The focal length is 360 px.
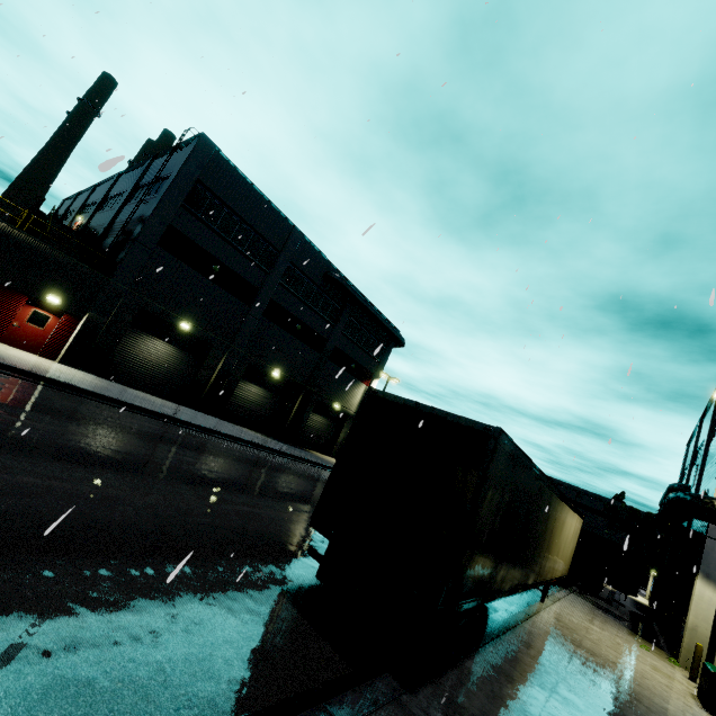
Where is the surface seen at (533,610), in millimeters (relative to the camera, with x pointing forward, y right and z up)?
(11846, 5739, -8317)

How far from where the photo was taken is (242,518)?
917 cm

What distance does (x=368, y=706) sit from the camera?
13.7ft

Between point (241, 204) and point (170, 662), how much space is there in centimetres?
2453

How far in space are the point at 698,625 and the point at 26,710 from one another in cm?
2031

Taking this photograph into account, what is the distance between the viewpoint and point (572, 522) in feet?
46.1

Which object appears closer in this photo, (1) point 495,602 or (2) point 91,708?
(2) point 91,708

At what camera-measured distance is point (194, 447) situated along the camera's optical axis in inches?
571

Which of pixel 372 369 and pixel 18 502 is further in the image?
pixel 372 369

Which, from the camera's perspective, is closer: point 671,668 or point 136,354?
point 671,668

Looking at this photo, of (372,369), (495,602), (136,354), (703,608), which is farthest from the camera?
(372,369)

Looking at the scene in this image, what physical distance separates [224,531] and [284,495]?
5.60m

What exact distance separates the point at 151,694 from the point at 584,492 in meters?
76.2

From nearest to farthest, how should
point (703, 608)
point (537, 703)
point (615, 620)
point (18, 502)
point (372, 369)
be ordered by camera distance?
point (18, 502), point (537, 703), point (703, 608), point (615, 620), point (372, 369)

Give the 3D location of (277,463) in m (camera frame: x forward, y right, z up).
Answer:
(19.69, -4.43, -5.77)

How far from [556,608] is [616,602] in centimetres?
1440

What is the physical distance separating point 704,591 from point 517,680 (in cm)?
1323

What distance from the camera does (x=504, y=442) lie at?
19.2 ft

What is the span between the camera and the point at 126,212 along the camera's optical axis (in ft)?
79.7

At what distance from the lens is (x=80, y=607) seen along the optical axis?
4.13m

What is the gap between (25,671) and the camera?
317cm

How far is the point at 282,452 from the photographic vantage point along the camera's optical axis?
75.6ft

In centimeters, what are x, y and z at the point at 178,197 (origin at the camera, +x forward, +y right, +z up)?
(2065, -1032, 918)
